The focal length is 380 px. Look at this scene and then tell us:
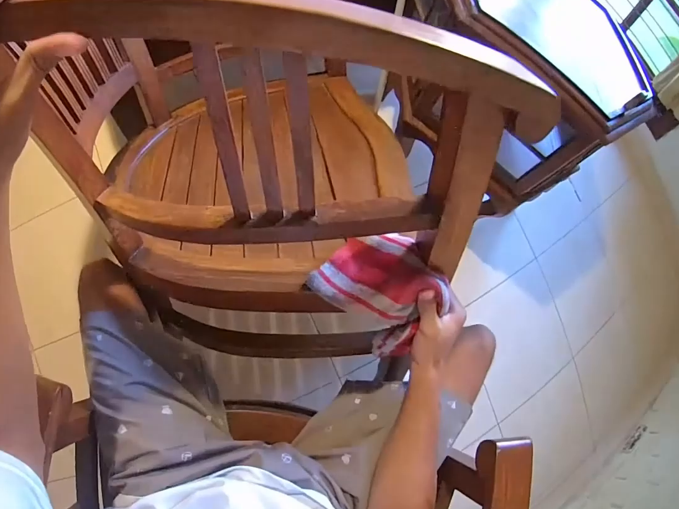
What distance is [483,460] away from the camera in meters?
0.382

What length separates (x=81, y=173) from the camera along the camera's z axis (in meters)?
0.329

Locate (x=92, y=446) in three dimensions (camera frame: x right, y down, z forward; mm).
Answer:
(-309, 264, 381)

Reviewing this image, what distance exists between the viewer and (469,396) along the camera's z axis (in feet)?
1.633

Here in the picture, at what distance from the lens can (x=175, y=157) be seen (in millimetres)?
577

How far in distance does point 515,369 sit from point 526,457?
755mm

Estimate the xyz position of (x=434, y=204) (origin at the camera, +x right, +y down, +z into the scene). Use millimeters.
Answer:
(90, -45, 350)

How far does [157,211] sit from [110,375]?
233 mm

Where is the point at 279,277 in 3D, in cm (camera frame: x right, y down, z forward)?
(-6.7, 2.6, 42.5)

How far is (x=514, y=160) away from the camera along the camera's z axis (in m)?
0.777

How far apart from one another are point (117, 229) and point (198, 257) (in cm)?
10.9

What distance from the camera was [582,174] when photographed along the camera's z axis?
118.9 centimetres

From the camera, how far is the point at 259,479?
14.94 inches

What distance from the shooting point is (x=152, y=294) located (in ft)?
1.773

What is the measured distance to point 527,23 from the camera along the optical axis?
32.99 inches

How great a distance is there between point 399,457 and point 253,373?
59.0 centimetres
